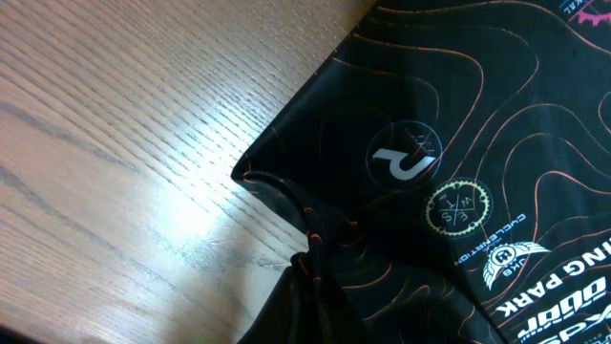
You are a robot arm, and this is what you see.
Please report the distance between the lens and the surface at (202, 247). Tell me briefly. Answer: The surface at (202, 247) sits about 217 mm away.
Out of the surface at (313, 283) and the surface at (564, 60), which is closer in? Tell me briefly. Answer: I'd say the surface at (313, 283).
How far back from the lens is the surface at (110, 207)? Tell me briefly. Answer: Maybe 207 mm.
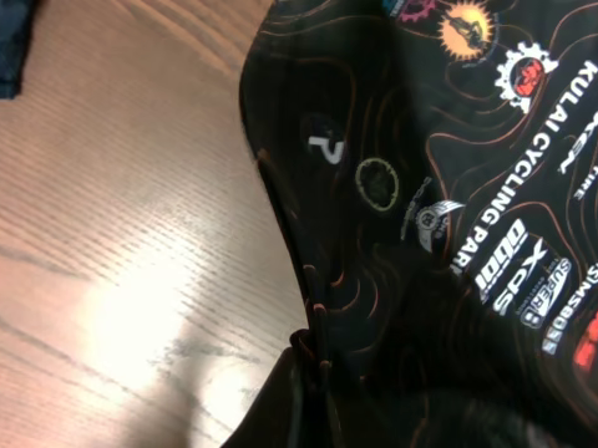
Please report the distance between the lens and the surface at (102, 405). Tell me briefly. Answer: The surface at (102, 405) sits about 334 mm away.
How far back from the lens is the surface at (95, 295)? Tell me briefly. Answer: Maybe 311 mm.
